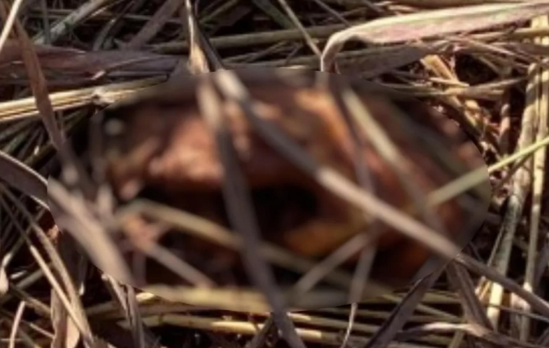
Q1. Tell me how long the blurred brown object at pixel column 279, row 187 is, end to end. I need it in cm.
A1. approx. 8 cm

